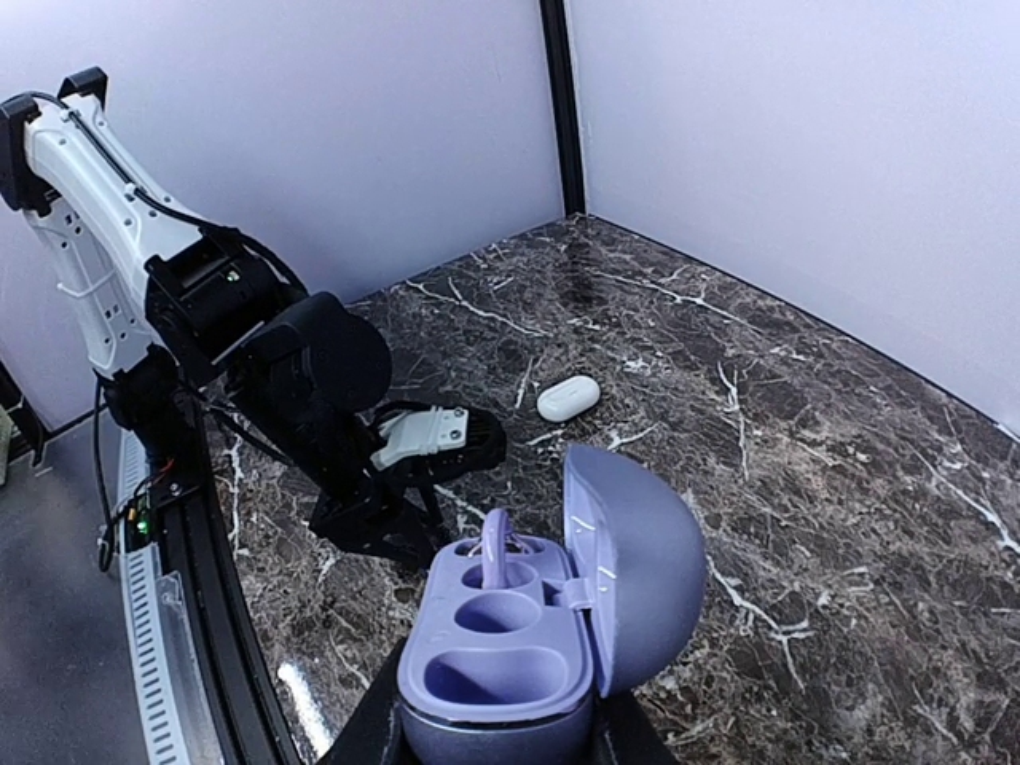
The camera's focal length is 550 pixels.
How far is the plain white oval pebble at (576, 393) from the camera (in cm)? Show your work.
True size: about 6.5 cm
Opposite edges: (541, 413), (597, 382)
Apparent size = sqrt((597 - 541)^2 + (413 - 382)^2) = 64 px
Distance from the camera = focal length * true size / apparent size = 550 * 6.5 / 64 = 55.9 cm
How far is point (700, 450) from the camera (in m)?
0.478
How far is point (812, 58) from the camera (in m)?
0.472
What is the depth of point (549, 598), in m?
0.086
